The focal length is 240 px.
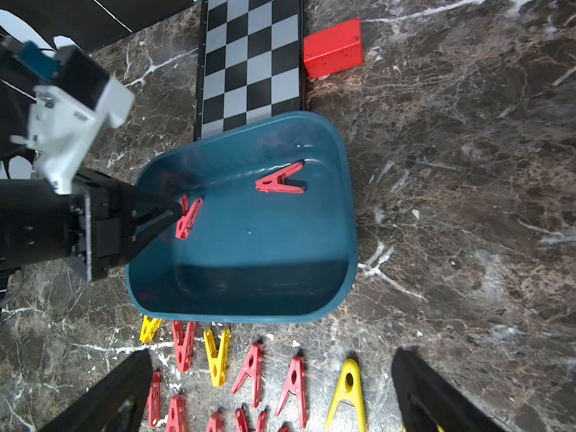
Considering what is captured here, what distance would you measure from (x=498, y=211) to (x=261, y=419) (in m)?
0.276

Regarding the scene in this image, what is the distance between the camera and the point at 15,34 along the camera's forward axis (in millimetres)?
490

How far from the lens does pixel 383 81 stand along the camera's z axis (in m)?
0.263

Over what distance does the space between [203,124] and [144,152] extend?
0.479ft

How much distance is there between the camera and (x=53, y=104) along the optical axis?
0.511 ft

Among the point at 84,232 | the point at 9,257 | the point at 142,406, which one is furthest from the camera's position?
the point at 84,232

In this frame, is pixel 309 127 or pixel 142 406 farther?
pixel 309 127

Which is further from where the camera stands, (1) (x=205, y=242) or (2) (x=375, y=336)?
(1) (x=205, y=242)

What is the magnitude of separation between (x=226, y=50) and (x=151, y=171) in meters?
0.171

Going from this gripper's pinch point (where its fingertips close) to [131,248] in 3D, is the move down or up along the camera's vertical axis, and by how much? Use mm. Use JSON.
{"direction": "up", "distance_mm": 26}

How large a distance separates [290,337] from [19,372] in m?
0.534

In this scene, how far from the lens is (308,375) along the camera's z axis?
0.778 feet

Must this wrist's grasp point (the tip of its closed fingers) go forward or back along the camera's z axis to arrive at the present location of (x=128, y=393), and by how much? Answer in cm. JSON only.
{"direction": "back", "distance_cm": 2.0}

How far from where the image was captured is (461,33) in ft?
0.805

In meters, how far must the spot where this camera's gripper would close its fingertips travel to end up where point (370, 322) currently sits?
0.161

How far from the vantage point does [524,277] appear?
7.81 inches

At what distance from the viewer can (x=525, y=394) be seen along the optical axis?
18.6 cm

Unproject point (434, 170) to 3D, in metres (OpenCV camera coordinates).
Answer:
(0.131, -0.038, 0.232)

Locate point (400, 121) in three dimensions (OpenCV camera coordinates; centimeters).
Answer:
(10.9, -8.6, 25.0)

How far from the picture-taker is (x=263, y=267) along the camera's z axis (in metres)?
0.268

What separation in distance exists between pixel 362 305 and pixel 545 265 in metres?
0.135

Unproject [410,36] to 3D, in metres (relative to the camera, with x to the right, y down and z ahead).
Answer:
(0.123, -0.170, 0.262)

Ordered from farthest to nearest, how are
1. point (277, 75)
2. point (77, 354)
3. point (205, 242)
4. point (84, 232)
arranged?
point (77, 354) → point (205, 242) → point (277, 75) → point (84, 232)

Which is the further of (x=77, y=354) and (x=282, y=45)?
(x=77, y=354)

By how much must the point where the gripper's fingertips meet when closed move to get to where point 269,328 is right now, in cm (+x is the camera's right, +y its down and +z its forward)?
(-1.4, 6.0, 16.5)

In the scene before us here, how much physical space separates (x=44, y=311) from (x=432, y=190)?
24.49 inches

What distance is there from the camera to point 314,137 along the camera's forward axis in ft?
0.767
